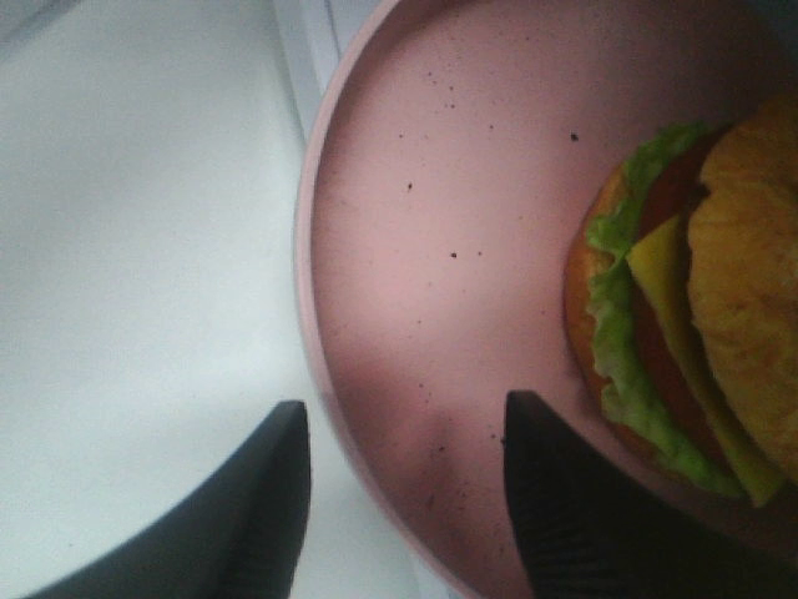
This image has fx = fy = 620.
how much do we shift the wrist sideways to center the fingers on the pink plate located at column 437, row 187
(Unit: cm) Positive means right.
1.3
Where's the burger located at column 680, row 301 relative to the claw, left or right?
right
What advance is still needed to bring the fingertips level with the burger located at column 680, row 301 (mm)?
54
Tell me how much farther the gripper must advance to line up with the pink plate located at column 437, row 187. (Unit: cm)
8.0
